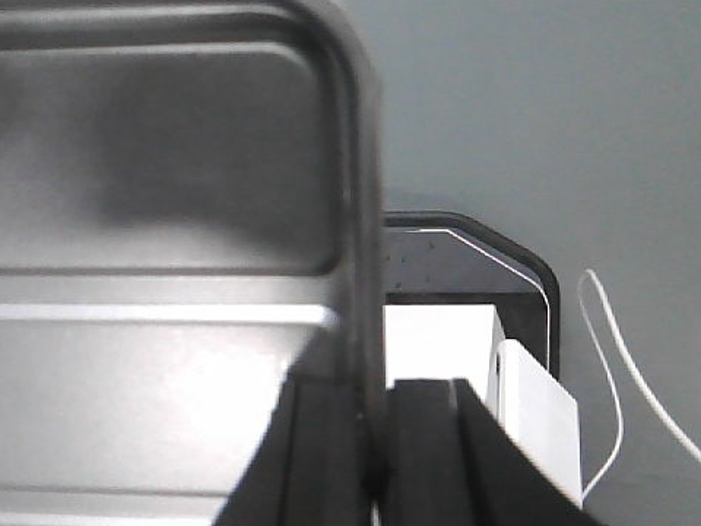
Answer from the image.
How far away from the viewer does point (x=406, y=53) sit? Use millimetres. About 953 mm
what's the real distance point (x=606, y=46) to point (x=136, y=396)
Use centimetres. About 85.9 cm
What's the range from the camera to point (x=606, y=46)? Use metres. About 0.867 m
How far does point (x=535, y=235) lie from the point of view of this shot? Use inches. About 42.6 in
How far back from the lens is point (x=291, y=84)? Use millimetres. About 118 mm
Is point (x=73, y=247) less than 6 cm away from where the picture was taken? No
